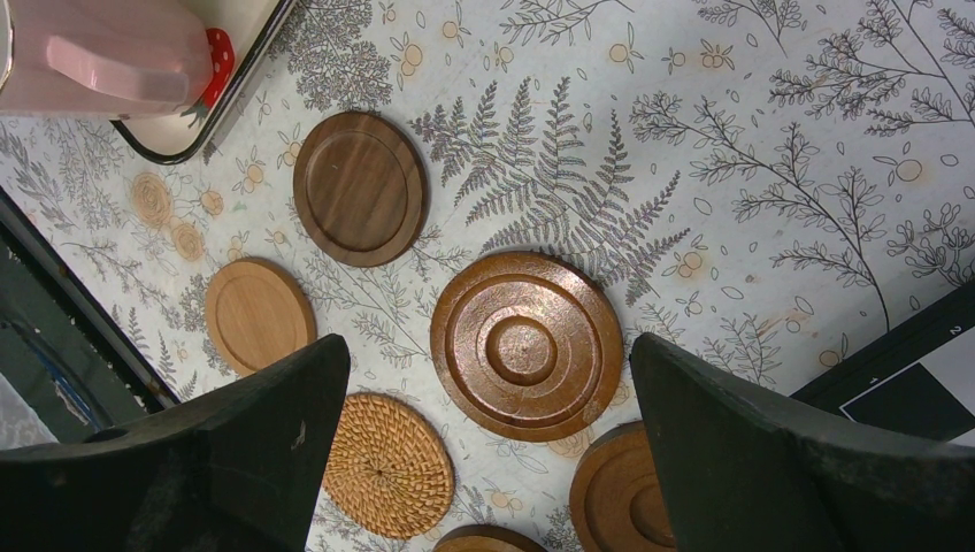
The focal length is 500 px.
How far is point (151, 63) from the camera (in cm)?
24.5
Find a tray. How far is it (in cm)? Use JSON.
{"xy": [167, 138], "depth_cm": 32.6}
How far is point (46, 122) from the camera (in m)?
0.37
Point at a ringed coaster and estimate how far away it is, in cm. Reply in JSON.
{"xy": [526, 336], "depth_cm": 27.8}
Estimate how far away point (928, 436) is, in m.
0.21
